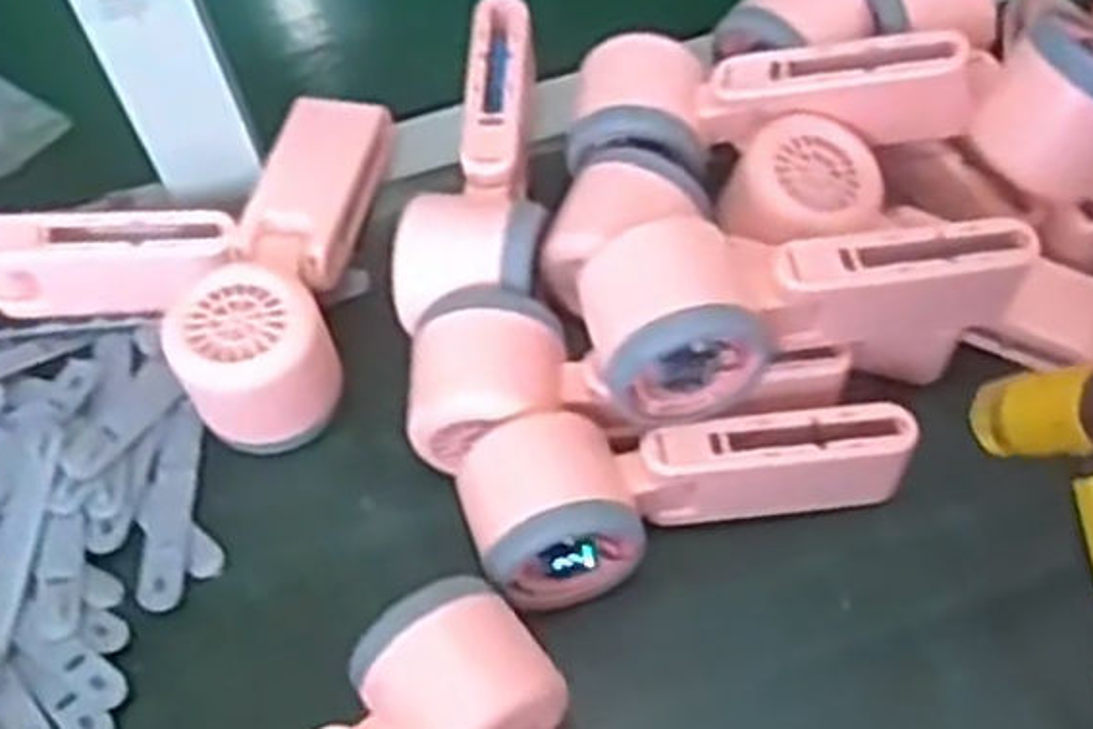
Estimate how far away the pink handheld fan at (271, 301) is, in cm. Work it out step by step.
Endpoints: (311, 99), (239, 451)
True span ~ 14.8 cm
Span in the image = sqrt((311 - 239)**2 + (451 - 99)**2) = 359 px
Focal length ~ 1320 px
Depth = focal length * true span / span in the image = 1320 * 14.8 / 359 = 54.4 cm
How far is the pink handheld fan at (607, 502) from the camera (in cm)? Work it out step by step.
Endpoints: (480, 563), (916, 420)
True span ~ 17.6 cm
Span in the image = sqrt((916 - 480)**2 + (563 - 420)**2) = 459 px
Depth = focal length * true span / span in the image = 1320 * 17.6 / 459 = 50.6 cm
